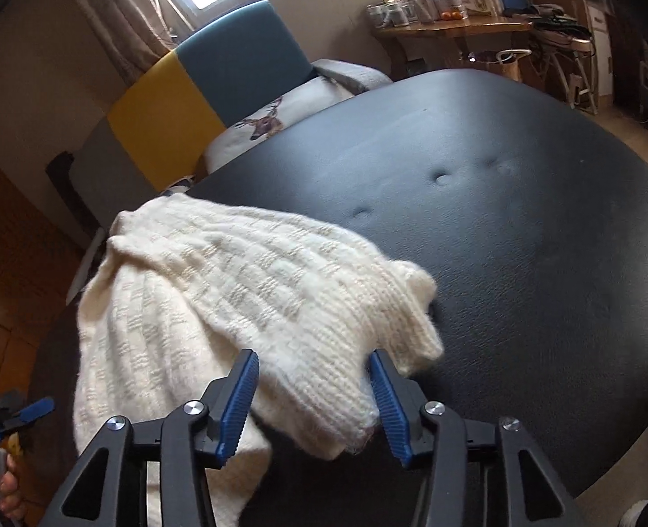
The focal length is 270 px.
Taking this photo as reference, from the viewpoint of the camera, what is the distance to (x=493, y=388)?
110 millimetres

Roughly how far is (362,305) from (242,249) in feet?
0.392

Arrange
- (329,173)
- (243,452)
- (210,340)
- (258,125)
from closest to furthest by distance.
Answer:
(243,452) < (210,340) < (329,173) < (258,125)

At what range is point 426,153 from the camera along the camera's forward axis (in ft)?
0.788

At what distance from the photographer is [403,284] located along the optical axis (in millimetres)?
132

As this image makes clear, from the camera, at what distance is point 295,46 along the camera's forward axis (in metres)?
0.706

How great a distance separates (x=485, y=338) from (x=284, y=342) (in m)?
0.109

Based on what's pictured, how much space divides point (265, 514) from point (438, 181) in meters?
0.275

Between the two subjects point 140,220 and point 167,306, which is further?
point 140,220

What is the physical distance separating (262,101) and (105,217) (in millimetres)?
832

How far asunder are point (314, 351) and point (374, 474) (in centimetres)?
7.6

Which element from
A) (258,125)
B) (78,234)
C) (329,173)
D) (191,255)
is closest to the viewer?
(191,255)

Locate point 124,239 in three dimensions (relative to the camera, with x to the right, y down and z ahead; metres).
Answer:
(-0.257, -0.036, 0.284)

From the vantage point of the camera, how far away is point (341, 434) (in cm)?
10.0

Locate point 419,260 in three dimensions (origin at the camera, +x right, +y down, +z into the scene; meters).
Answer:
(0.064, -0.003, 0.175)

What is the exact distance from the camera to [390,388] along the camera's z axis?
0.284ft

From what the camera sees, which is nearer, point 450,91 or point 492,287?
point 492,287

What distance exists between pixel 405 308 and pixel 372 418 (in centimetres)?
5.5

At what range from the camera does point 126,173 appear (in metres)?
0.830

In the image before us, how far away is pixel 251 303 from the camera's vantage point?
0.546 ft

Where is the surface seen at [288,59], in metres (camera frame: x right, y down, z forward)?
(-0.110, -0.692, 0.730)

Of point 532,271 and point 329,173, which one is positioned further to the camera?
point 329,173

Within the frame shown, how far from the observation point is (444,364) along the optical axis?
0.130 meters
